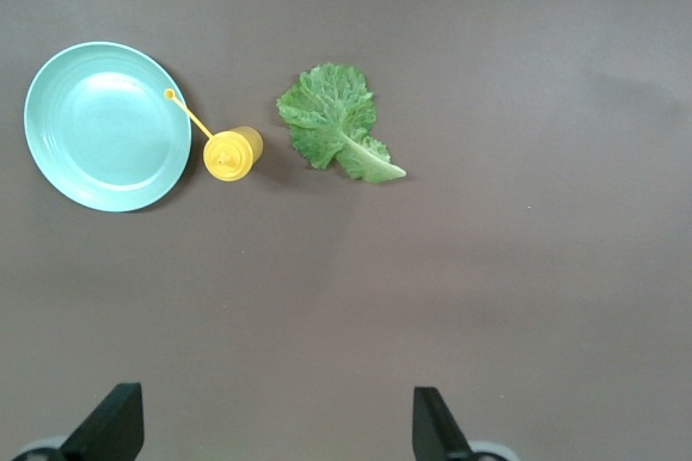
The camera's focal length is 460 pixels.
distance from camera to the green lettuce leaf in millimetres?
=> 553
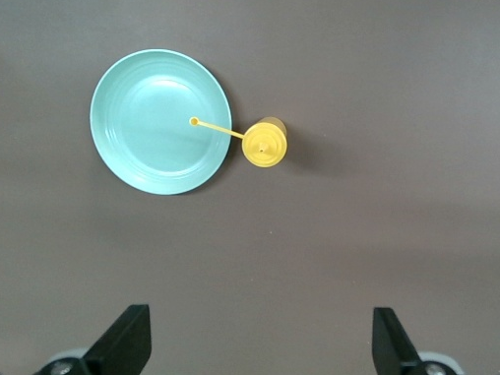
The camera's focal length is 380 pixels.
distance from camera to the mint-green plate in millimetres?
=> 536
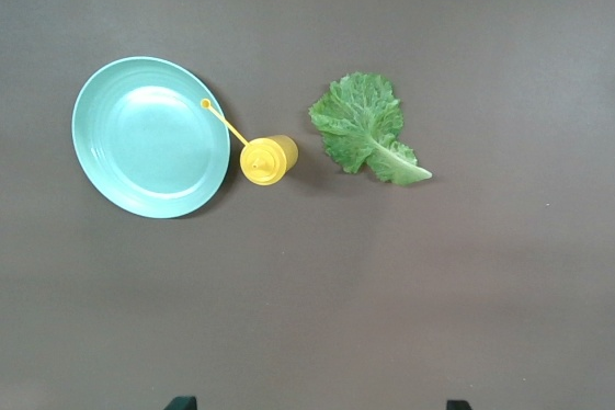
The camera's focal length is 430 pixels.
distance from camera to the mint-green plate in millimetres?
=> 559
